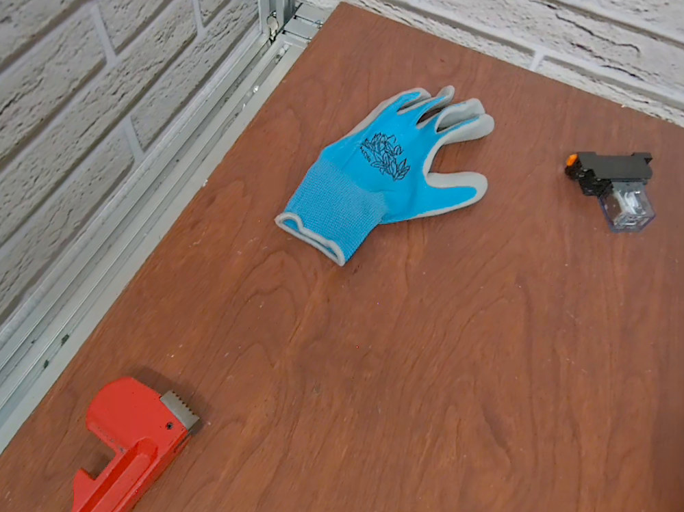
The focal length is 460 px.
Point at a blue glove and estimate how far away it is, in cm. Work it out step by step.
Position in the image: (366, 184)
Opposite edges: (361, 122), (407, 218)
Apparent size = sqrt((407 - 361)**2 + (218 - 122)**2) = 106 px
Actual size ~ 9.1 cm
Distance = focal length * actual size / apparent size = 460 * 9.1 / 106 = 39.5 cm
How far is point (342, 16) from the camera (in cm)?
51.4
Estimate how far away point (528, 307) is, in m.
0.36
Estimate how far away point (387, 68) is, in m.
0.48
